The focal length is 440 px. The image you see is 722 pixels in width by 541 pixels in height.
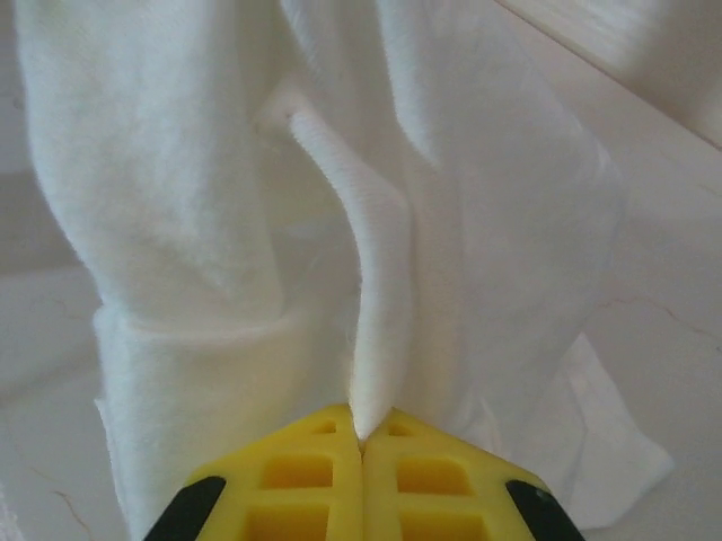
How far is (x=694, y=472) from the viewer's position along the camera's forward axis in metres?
0.279

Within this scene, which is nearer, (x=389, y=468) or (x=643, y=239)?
(x=389, y=468)

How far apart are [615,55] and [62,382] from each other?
2.028 ft

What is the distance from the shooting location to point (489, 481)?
0.063m

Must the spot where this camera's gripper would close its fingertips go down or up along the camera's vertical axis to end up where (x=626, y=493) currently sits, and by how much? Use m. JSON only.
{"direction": "down", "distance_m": 0.102}

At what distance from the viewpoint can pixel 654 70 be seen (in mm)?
483

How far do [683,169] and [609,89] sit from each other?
12.6 cm

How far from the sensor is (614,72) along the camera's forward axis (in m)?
0.515

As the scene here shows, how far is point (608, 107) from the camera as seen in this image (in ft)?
1.570

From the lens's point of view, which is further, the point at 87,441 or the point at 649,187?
the point at 649,187

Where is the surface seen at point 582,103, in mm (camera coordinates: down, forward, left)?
(-183, 479, -244)

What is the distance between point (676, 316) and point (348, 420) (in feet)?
1.188

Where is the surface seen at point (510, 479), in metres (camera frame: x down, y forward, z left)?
(0.030, 0.063, -0.022)

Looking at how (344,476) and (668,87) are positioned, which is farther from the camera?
(668,87)

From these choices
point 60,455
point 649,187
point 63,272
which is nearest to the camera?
point 60,455

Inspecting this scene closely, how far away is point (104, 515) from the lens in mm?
233

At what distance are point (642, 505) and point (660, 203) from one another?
0.273 m

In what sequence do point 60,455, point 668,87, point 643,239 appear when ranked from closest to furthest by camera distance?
point 60,455 → point 643,239 → point 668,87

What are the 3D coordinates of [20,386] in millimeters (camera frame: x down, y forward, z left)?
(69, 263, 202)

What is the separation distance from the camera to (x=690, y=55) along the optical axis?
1.484ft

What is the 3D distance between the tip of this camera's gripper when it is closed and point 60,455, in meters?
0.237

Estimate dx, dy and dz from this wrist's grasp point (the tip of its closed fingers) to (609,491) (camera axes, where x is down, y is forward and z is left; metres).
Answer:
(0.101, 0.173, -0.152)

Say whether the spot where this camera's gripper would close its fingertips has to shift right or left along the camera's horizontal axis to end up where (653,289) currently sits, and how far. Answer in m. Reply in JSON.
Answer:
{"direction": "right", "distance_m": 0.237}

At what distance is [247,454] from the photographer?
70 millimetres

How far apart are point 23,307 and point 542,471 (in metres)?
0.348

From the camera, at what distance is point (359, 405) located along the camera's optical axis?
83 millimetres

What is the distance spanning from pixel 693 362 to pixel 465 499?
35.3 cm
